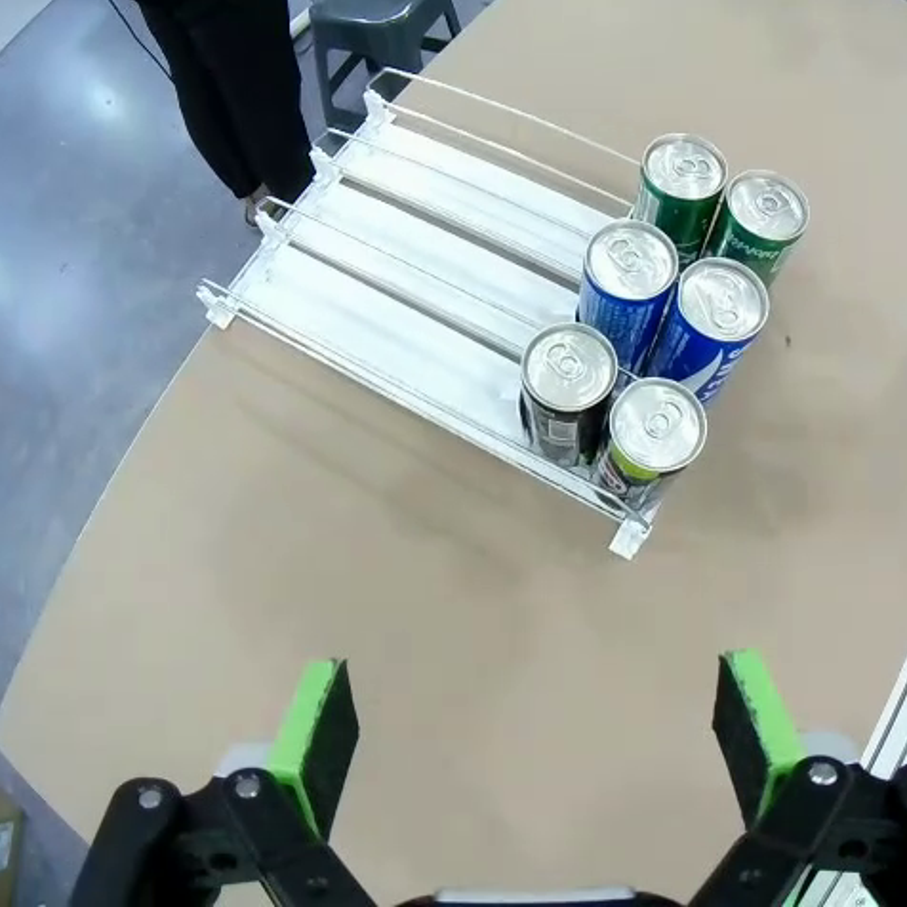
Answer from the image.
Reading this photo right to left, which comes first, the dark can at (x=568, y=364) or the blue can at (x=721, y=305)?
A) the dark can
B) the blue can

B) the blue can

If objects in the photo were listed from top to bottom, which of the green can at (x=683, y=168) or the dark can at (x=568, y=364) would come earlier?
A) the green can
B) the dark can

A) the green can

If I tell someone standing where the camera is to look right of the blue can at (x=721, y=305) to find the dark can at (x=568, y=364), is that correct advice?
A) no
B) yes

A) no

